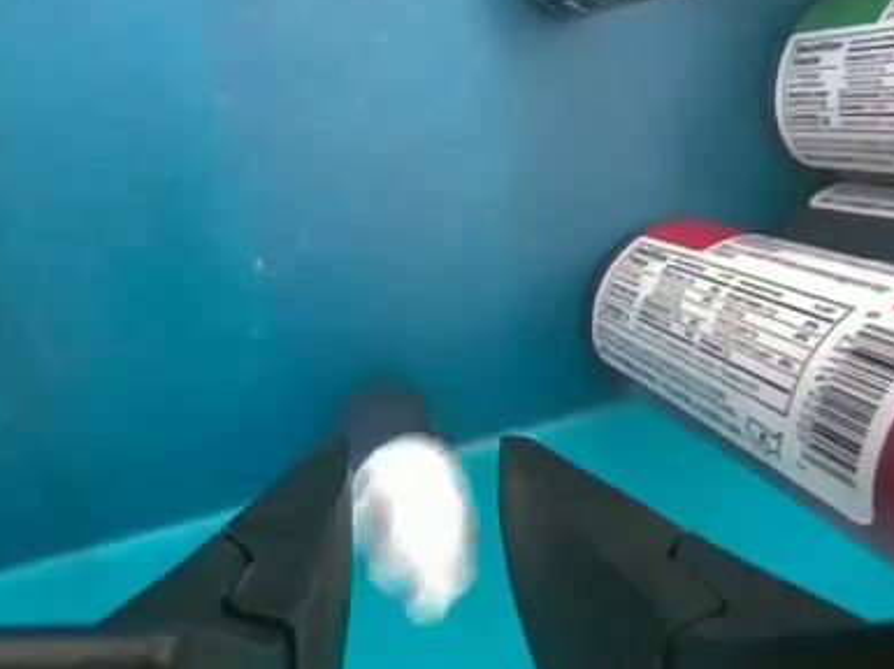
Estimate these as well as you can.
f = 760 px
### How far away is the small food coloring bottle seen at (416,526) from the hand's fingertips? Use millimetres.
10

